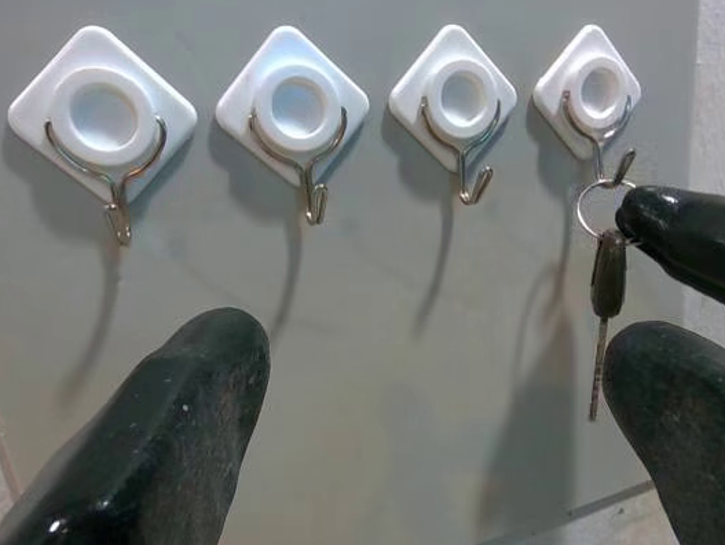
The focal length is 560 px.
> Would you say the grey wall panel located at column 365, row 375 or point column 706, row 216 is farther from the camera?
grey wall panel located at column 365, row 375
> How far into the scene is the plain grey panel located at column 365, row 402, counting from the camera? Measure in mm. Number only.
230
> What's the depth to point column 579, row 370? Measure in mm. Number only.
261
